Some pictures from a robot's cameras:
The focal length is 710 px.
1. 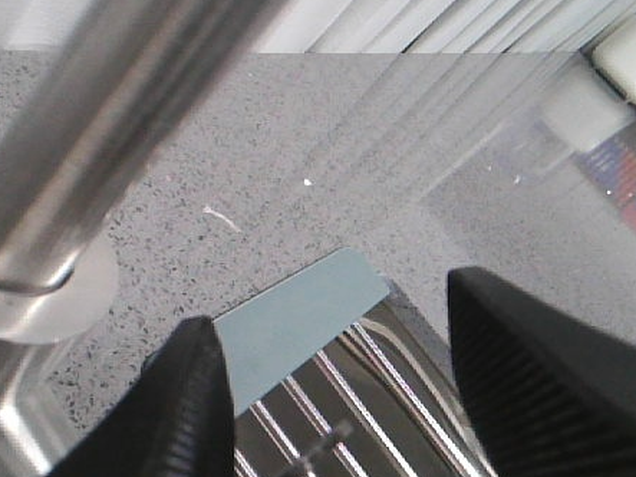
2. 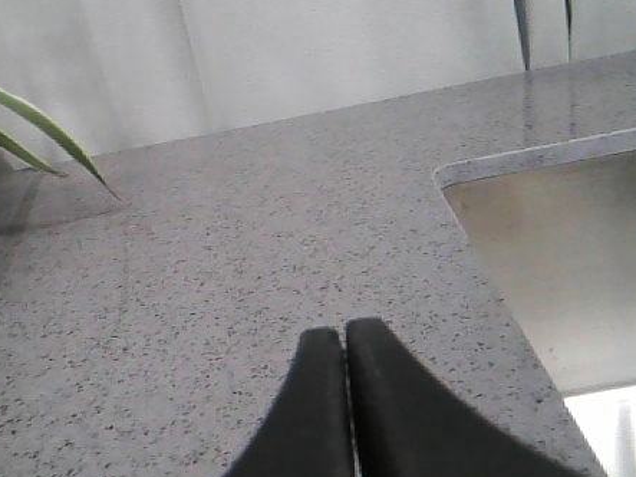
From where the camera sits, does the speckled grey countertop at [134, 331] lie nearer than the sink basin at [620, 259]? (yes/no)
Yes
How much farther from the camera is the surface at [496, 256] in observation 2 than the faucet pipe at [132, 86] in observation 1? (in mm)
376
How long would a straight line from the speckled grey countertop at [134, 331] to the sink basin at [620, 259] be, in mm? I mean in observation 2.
325
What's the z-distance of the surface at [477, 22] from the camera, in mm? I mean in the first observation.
800
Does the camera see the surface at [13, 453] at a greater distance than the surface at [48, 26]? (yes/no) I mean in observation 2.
No
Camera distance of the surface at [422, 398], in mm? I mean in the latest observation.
88
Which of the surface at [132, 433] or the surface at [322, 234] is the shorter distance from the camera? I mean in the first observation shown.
surface at [132, 433]
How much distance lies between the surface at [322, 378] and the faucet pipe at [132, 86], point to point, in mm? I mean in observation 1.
235
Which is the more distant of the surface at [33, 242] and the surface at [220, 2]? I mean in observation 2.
surface at [220, 2]
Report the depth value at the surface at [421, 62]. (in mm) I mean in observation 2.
620
